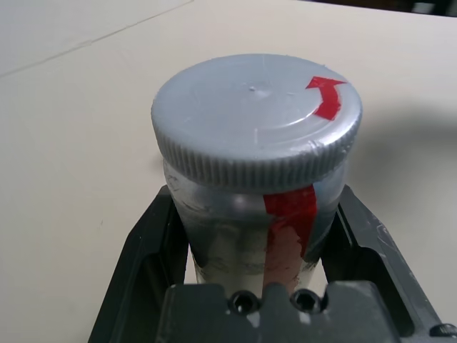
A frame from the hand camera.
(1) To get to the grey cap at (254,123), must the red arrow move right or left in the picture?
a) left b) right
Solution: a
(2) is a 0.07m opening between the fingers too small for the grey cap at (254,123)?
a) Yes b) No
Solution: b
